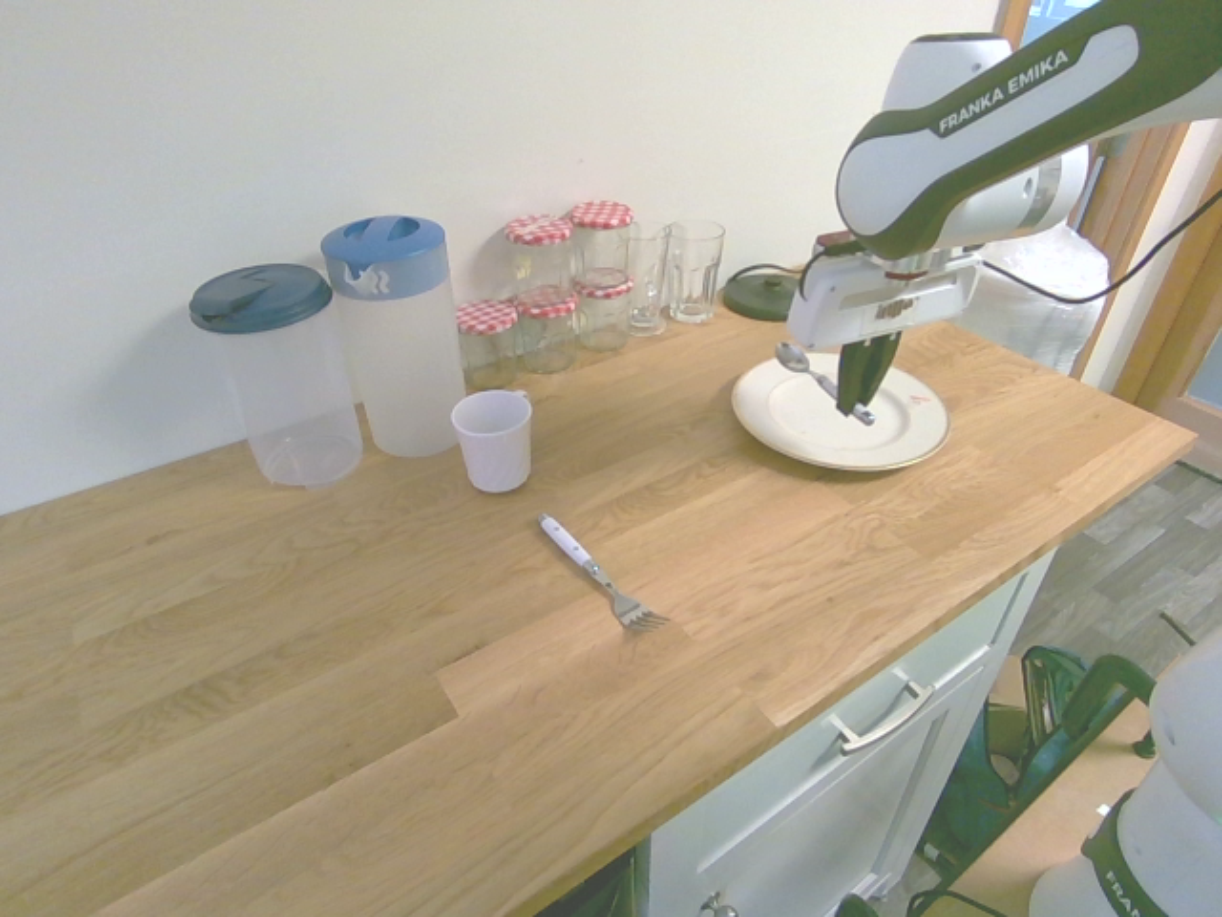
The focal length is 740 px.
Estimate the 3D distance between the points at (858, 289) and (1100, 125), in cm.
28.0
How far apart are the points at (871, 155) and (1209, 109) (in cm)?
18.3
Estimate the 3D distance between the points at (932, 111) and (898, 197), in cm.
5.3
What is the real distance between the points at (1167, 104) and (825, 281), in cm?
29.1
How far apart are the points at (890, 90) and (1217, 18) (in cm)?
27.4
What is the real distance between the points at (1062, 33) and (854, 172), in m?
0.146
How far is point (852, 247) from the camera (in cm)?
64.8
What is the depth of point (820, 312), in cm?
65.9
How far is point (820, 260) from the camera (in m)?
0.643
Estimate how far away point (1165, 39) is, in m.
0.350
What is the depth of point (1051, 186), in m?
0.512
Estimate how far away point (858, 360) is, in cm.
72.8
